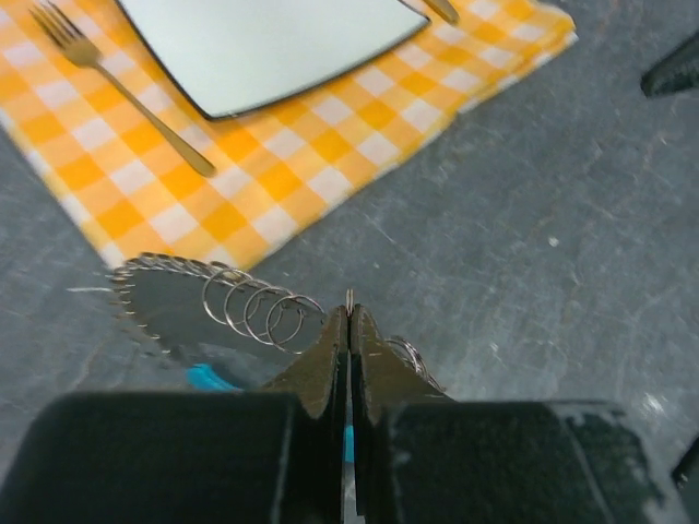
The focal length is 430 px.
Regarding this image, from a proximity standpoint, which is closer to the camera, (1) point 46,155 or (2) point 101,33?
(1) point 46,155

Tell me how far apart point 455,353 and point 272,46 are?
28.5 cm

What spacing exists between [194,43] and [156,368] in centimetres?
26.0

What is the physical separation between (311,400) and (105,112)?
0.347 meters

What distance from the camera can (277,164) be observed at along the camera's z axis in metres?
0.319

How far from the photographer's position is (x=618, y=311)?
30.1 cm

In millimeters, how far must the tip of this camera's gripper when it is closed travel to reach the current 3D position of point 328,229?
167

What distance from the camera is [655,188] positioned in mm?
347

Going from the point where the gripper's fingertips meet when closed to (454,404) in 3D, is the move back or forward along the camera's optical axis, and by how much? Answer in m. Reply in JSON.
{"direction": "back", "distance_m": 0.116}

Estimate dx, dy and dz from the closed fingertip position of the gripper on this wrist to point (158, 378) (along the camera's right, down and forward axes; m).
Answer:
(-0.119, 0.052, 0.111)

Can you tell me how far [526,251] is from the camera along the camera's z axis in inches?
12.38

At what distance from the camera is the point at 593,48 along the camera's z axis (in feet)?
1.338

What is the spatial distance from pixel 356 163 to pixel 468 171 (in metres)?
0.090

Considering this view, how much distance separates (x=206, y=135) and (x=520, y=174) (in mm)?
248

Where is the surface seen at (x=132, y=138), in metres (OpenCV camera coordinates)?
(-0.170, -0.095, 0.323)

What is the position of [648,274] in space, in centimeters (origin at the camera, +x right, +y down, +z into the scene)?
(21.7, 0.8, 31.5)

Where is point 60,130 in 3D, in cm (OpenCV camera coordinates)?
(-22.3, -10.0, 31.9)

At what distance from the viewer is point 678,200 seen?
1.127ft

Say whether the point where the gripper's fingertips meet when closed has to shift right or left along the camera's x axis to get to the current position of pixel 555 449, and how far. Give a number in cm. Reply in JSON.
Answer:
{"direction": "right", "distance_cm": 1.6}

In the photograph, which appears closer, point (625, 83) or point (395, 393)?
point (395, 393)

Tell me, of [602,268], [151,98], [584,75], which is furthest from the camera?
[584,75]

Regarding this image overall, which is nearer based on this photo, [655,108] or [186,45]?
[186,45]

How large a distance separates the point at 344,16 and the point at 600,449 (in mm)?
414

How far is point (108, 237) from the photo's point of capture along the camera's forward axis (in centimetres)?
28.6

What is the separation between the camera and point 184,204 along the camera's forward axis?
0.303 meters

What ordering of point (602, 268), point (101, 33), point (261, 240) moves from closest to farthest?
point (261, 240) < point (602, 268) < point (101, 33)

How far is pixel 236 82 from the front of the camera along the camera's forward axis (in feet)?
1.089
